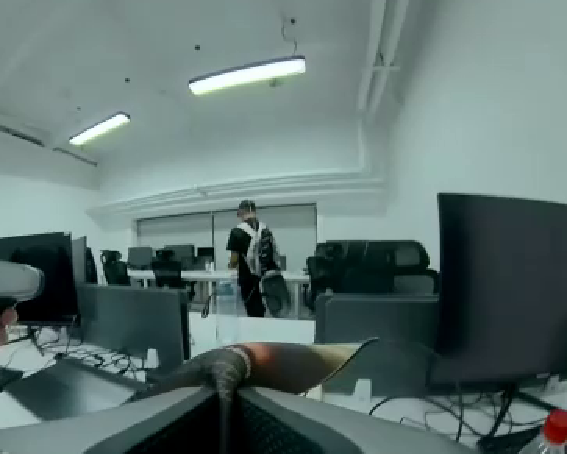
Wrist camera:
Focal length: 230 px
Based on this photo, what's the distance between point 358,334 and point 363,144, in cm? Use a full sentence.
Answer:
In the real scene, point 358,334 and point 363,144 are separated by 290 cm, point to point.
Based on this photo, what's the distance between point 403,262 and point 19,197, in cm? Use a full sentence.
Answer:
In the real scene, point 403,262 and point 19,197 are separated by 496 cm, point to point.
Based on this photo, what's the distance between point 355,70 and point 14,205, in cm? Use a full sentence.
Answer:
In the real scene, point 355,70 and point 14,205 are separated by 526 cm, point to point.
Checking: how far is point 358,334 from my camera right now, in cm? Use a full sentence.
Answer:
The camera is separated from point 358,334 by 50 cm.
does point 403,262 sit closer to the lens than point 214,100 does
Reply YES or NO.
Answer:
YES
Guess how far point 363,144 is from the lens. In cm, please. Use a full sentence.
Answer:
The distance between the lens and point 363,144 is 297 cm.
